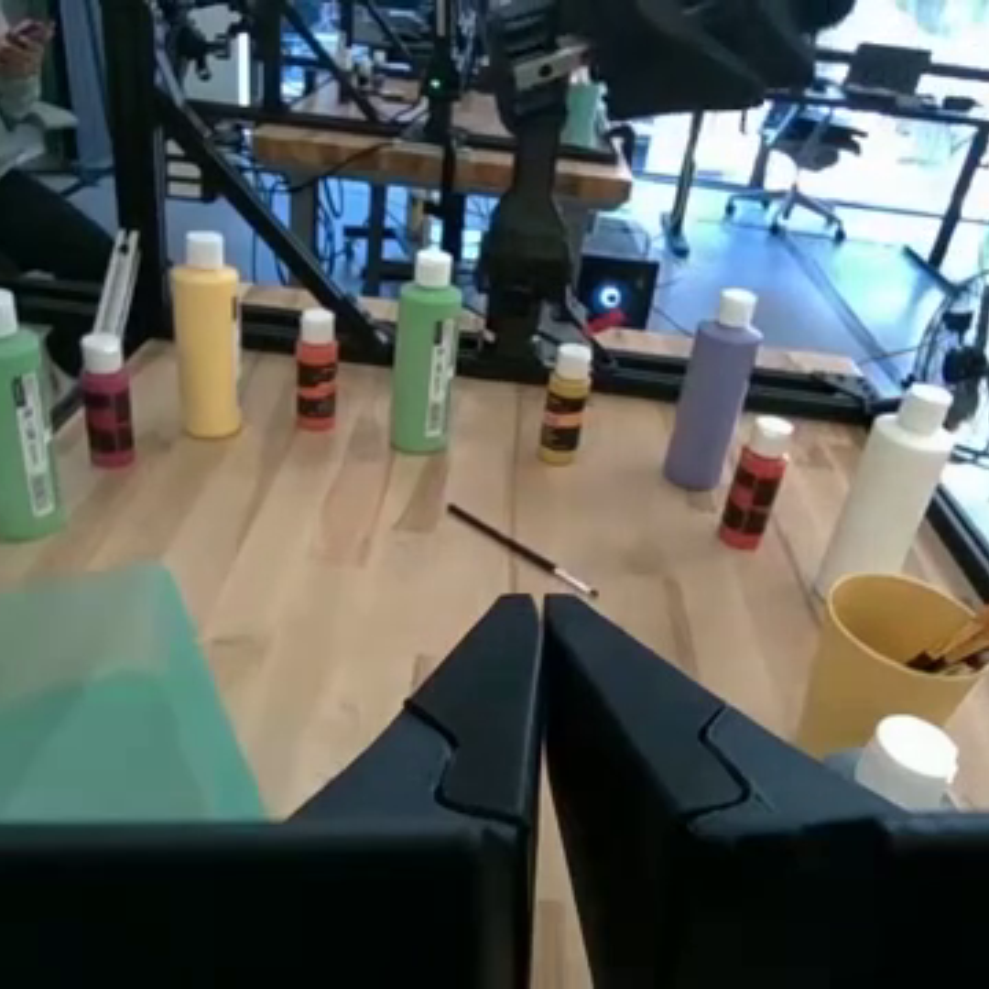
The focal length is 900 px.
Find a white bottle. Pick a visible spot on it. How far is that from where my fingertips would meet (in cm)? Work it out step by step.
Where the fingertips would meet: at (557, 644), depth: about 10.9 cm
White bottle: at (907, 449), depth: about 55.6 cm
Forward = object depth - fingertip depth = 55.6 - 10.9 = 44.7 cm
Right of the fingertips: about 26.3 cm
Down from the fingertips: about -4.5 cm
Distance = sqrt(forward^2 + right^2 + down^2) = sqrt(44.7^2 + 26.3^2 + (-4.5)^2) = 52.1 cm
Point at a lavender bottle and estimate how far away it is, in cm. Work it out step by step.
Location: (726, 353)
Opposite edges: (689, 486), (741, 290)
Size in the image = sqrt((741 - 689)^2 + (486 - 290)^2) = 203 px
Real size: about 16.3 cm
Distance from the camera = focal length * real size / size in the image = 900 * 16.3 / 203 = 72.3 cm
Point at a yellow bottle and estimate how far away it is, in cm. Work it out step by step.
Location: (207, 284)
Opposite edges: (202, 231), (209, 437)
Size in the image = sqrt((209 - 202)^2 + (437 - 231)^2) = 206 px
Real size: about 16.3 cm
Distance from the camera = focal length * real size / size in the image = 900 * 16.3 / 206 = 71.2 cm
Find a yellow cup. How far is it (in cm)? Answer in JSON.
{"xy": [896, 616], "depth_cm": 47.7}
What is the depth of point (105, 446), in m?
0.672
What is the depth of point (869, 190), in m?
4.464
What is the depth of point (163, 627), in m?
0.484
